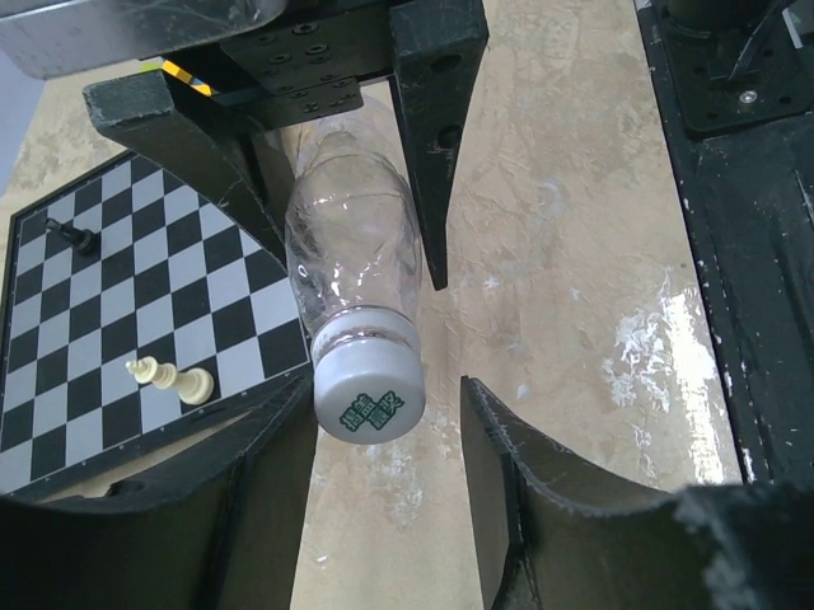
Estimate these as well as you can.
Give the 3D coordinates of the bottle relative to the camera origin, in metres, with the axis convention x right, y down, z forward.
(-0.020, -0.026, 0.156)
